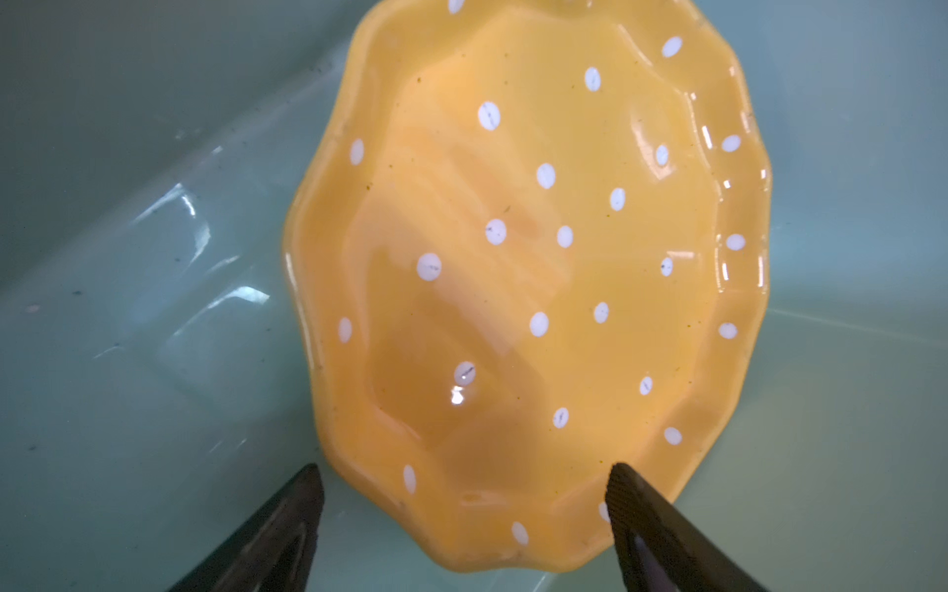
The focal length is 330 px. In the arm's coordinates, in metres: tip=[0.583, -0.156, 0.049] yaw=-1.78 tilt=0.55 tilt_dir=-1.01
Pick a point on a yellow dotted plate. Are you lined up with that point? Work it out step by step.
Yellow dotted plate: at (512, 257)
Where the gripper would land: (444, 451)
Error right in the image ≈ 0.024 m
Error up in the image ≈ 0.058 m
Image right, in the arm's axes = (cos(yaw), sin(yaw)) = (cos(-1.78), sin(-1.78)) = (-0.208, -0.978)
Image up, in the arm's axes = (-sin(yaw), cos(yaw)) = (0.978, -0.208)
Move = error right × image right + error up × image up = 0.024 × (-0.208, -0.978) + 0.058 × (0.978, -0.208) = (0.052, -0.036) m
Goal = tip + move = (0.583, -0.156) + (0.052, -0.036) = (0.635, -0.192) m
Length of the move = √(0.052² + (-0.036)²) = 0.063 m
Lined up (within 0.02 m)? 0.063 ≥ 0.02, so no
